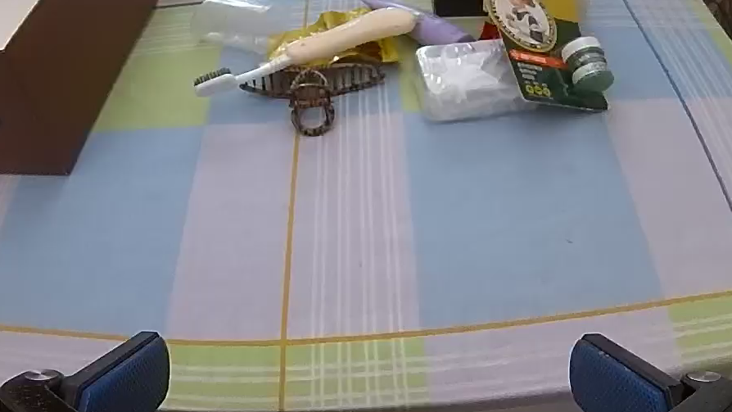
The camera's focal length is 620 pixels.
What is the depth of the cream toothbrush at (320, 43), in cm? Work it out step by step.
Actual size ≈ 17.3 cm
Endpoints: (194, 84), (413, 14)
Size in pixels = √((413 - 194)² + (84 - 14)²) = 230 px
Distance from the camera = focal length × actual size / size in pixels = 620 × 17.3 / 230 = 46.6 cm
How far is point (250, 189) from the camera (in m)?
0.398
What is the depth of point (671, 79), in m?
0.453
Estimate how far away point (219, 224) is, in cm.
38.0
